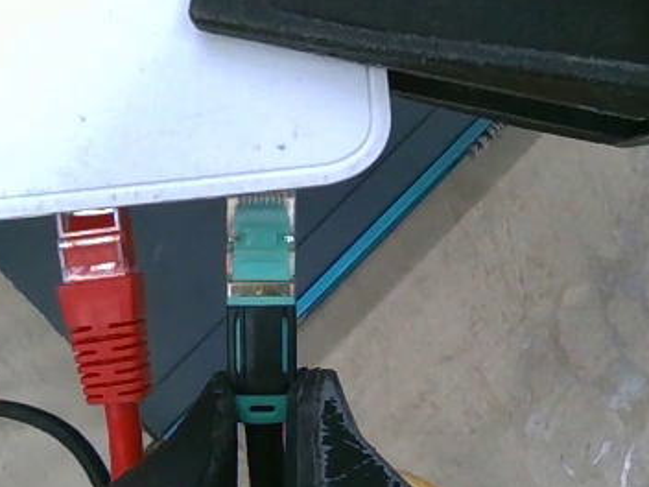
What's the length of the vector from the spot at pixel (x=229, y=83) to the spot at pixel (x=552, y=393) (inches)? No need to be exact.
about 11 in
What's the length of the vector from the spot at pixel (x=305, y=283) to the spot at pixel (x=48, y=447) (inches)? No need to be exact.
about 5 in
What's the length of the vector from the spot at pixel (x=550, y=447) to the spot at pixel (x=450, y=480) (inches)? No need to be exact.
about 2 in
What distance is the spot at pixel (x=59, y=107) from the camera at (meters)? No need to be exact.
about 0.12 m
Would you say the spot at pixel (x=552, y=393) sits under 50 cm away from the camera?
yes
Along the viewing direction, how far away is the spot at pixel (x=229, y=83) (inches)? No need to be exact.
about 5 in
